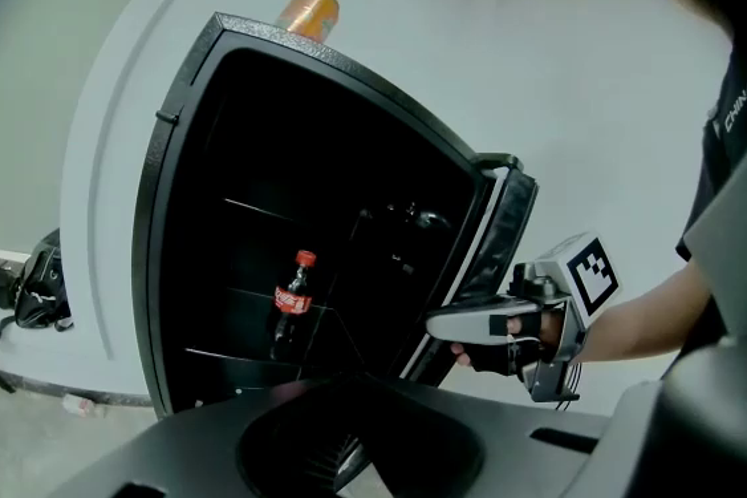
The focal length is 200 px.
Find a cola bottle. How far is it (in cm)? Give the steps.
Location: (293, 299)
Edge pixels: (274, 301), (309, 309)
Apparent span = √((309 - 274)² + (309 - 301)²) = 36 px
Actual span ≈ 5.7 cm
Distance from the camera = focal length · actual span / apparent span = 200 · 5.7 / 36 = 31.7 cm
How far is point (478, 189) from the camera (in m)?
0.240
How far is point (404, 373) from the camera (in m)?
0.309
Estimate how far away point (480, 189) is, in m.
0.241
